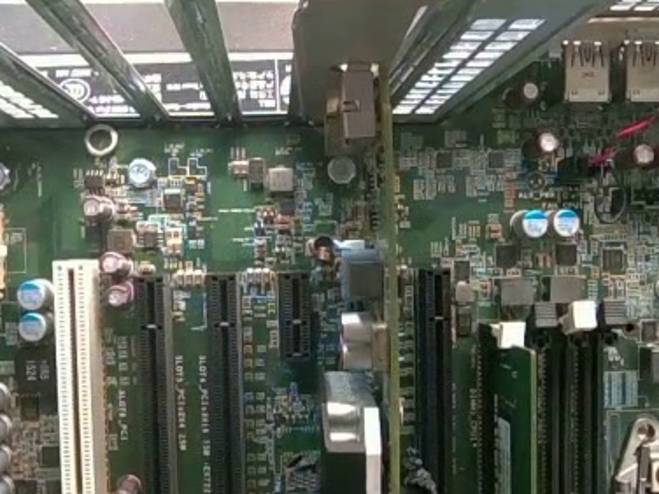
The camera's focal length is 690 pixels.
Is pixel (461, 487) further away from the camera than pixel (218, 51)? -> Yes.
How much distance separates the camera from pixel (290, 240) (cm)? Just the number. -> 20.5
What distance separates the motherboard at (218, 232) from pixel (503, 452) (cm)? Just the number. -> 10.4
